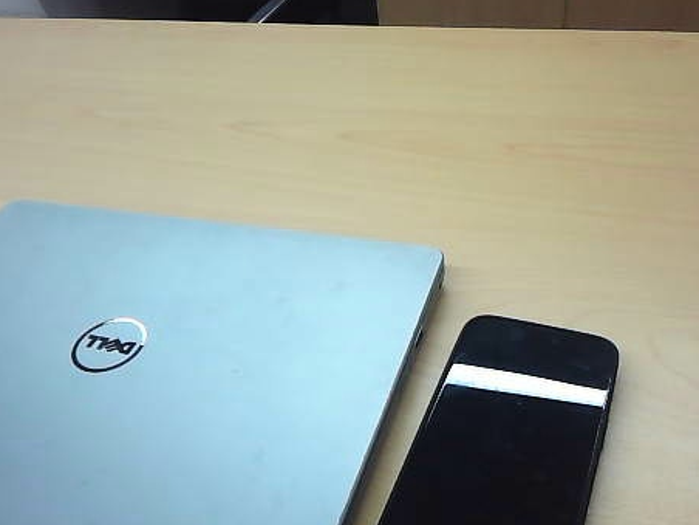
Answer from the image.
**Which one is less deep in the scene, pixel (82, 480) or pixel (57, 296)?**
Pixel (82, 480).

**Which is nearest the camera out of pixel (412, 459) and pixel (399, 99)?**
Pixel (412, 459).

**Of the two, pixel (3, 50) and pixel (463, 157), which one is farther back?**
Pixel (3, 50).

